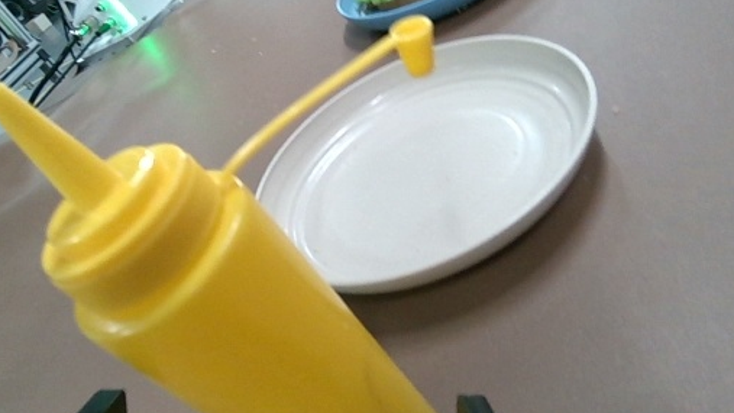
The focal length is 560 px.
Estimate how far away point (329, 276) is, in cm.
26.7
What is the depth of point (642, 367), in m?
0.19
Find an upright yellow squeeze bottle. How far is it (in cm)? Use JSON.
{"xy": [243, 332], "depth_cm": 11.4}
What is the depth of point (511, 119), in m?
0.31
